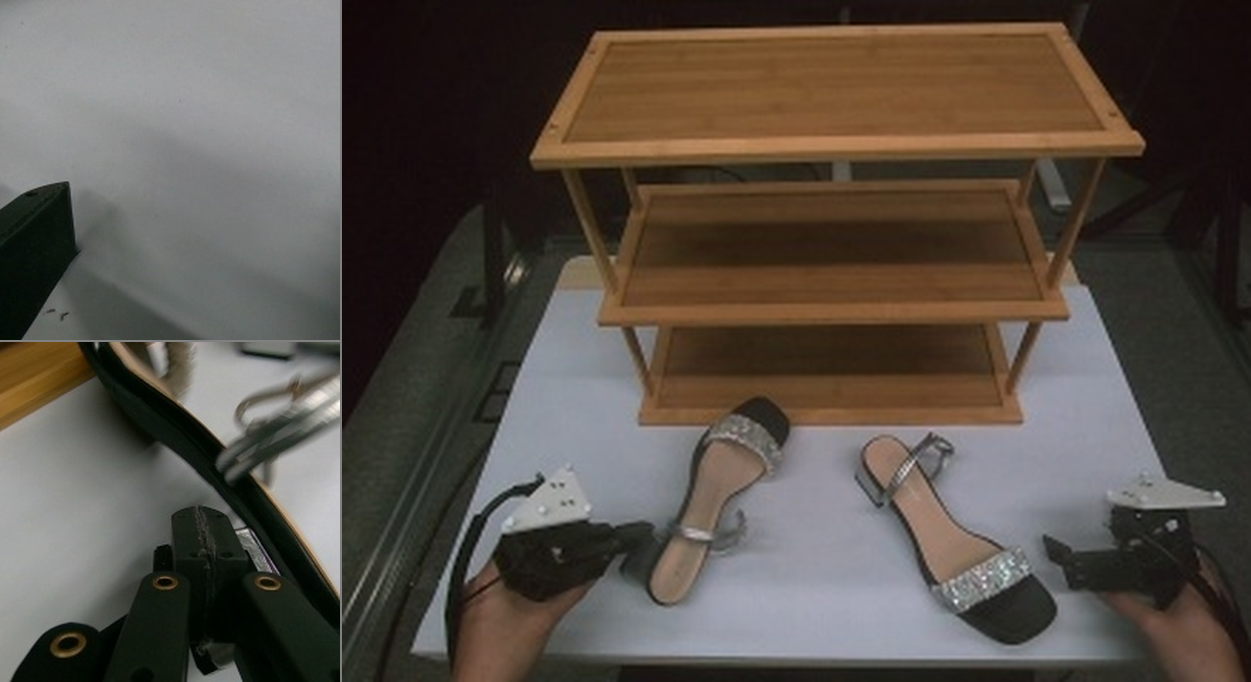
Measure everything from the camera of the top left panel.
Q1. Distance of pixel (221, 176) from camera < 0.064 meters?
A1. no

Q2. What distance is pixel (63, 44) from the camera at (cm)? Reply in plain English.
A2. Seen from the camera, pixel (63, 44) lies at a depth of 14.3 centimeters.

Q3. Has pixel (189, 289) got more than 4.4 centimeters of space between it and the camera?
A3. yes

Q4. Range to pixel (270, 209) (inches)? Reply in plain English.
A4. Pixel (270, 209) appears at a camera distance of 4.2 inches.

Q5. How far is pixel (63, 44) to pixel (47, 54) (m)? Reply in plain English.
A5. Pixel (63, 44) and pixel (47, 54) are 0.008 meters apart.

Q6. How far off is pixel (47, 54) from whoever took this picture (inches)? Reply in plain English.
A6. Relative to the camera, pixel (47, 54) sits at a depth of 5.5 inches.

